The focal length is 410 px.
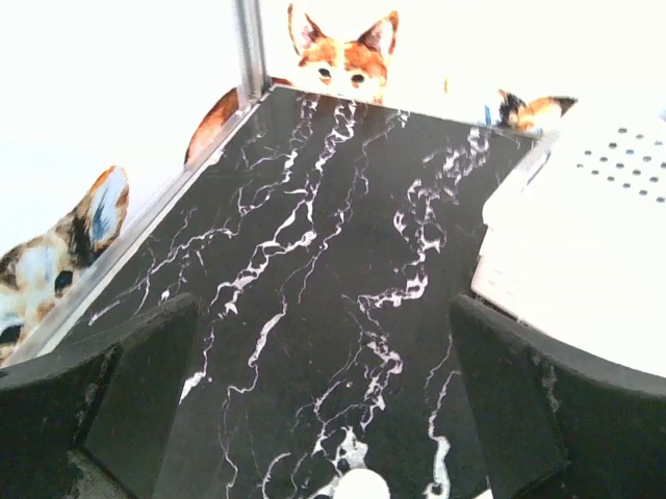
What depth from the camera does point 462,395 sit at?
282 mm

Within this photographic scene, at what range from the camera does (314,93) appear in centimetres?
53.9

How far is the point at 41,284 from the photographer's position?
0.36m

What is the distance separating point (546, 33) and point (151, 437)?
1.705ft

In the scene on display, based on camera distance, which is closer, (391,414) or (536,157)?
(391,414)

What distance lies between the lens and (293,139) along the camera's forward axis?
1.555ft

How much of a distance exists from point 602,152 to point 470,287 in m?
0.20

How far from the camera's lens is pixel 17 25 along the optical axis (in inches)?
11.07

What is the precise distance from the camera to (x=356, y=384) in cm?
28.8

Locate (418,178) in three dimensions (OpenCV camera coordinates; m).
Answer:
(0.099, -0.079, 0.429)

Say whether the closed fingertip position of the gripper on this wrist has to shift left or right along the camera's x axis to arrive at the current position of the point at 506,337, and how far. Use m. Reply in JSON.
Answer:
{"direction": "right", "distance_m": 0.047}

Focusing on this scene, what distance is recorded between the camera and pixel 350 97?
22.21 inches

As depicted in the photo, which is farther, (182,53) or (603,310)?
(182,53)

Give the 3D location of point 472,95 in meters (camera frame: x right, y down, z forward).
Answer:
(0.186, -0.199, 0.509)

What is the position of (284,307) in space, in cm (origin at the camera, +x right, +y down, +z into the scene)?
(-3.3, 4.3, 32.9)

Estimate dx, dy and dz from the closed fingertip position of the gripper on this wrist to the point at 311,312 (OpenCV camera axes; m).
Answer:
(-0.010, 0.029, 0.177)

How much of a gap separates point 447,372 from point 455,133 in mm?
303

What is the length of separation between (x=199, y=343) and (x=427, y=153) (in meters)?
0.31

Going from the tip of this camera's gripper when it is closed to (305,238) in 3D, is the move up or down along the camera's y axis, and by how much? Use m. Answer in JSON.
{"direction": "up", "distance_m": 0.032}

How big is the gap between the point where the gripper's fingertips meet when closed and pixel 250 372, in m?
0.17

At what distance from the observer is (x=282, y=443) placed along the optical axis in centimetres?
26.3

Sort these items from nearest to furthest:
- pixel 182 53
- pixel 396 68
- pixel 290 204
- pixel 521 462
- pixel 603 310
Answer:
1. pixel 521 462
2. pixel 603 310
3. pixel 290 204
4. pixel 182 53
5. pixel 396 68

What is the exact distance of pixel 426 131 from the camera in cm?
48.4

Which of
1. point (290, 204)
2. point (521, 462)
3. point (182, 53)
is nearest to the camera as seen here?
point (521, 462)

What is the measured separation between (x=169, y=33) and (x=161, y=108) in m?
0.08

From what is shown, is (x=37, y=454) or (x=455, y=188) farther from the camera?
(x=455, y=188)

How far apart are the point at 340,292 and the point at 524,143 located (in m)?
0.30
